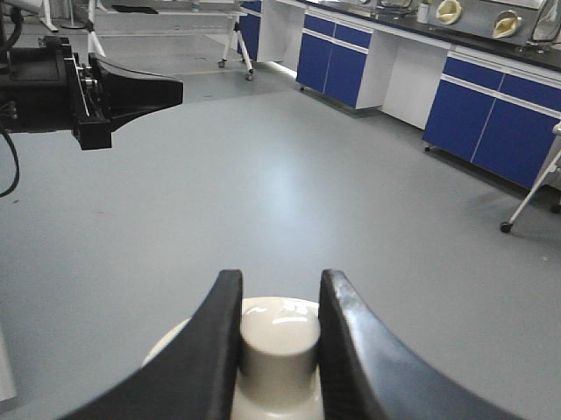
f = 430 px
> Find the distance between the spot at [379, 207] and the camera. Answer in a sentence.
The spot at [379, 207] lies at roughly 2.27 m from the camera.
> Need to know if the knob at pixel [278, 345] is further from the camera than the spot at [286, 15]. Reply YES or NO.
NO.
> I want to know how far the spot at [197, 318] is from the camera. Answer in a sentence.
The distance from the camera to the spot at [197, 318] is 0.09 m.
